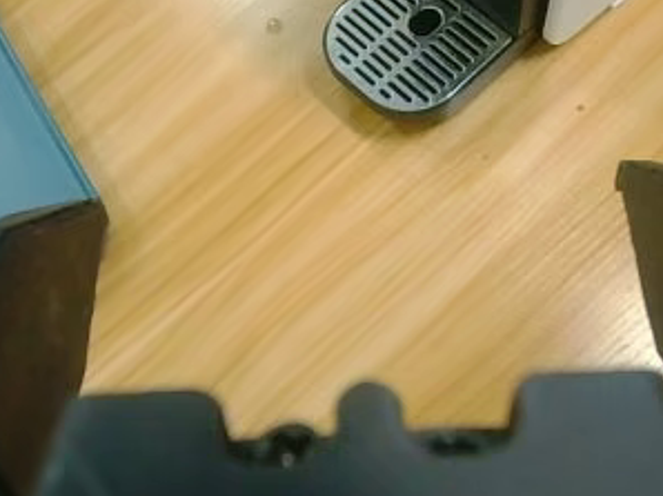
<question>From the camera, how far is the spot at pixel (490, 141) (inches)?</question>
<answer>14 in from the camera.</answer>
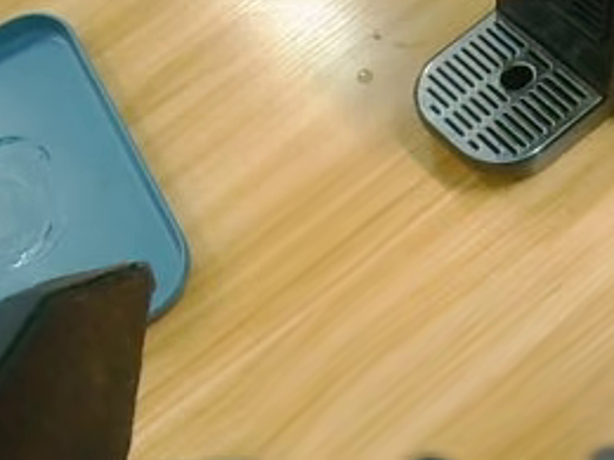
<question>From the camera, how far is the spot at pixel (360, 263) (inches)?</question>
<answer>15 in from the camera.</answer>
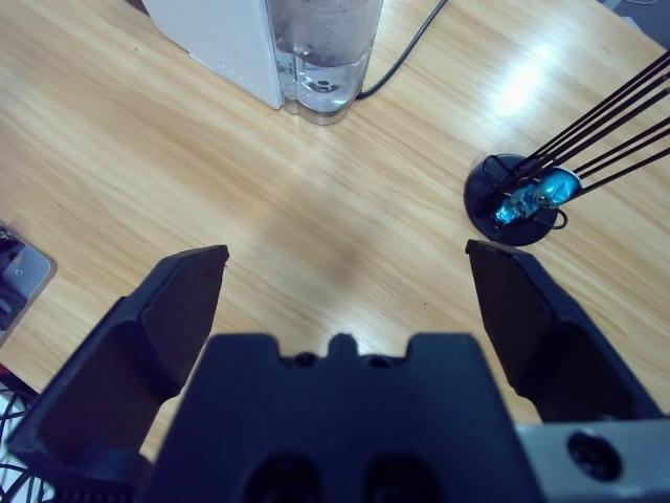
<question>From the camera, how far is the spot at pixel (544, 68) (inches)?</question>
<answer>16 in from the camera.</answer>
